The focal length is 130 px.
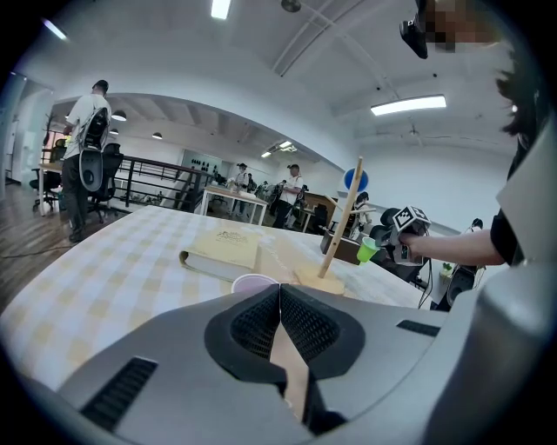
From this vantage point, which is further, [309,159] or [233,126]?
[309,159]

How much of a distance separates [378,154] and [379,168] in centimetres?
44.9

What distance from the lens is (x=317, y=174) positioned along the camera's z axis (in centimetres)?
480.0

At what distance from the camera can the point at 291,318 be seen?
0.277 feet

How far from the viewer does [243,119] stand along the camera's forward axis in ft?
7.223

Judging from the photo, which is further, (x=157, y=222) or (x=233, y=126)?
(x=233, y=126)

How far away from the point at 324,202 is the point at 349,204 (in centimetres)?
432.8

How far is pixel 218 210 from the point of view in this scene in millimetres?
3920

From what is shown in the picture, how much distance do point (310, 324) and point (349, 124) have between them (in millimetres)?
4428

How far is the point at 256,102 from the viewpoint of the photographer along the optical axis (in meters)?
2.085

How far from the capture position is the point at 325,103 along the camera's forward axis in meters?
2.575

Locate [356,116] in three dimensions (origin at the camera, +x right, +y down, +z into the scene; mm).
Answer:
(1948, -2611, 2459)

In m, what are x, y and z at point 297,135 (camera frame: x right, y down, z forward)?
(0.430, -1.909, 2.606)

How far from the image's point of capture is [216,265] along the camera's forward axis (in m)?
0.249

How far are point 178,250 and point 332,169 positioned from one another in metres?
4.841

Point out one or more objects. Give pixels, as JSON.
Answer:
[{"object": "purple cup", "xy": [254, 283]}]

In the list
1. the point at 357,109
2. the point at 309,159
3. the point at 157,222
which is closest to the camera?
the point at 157,222

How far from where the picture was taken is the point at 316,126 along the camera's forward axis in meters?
2.702
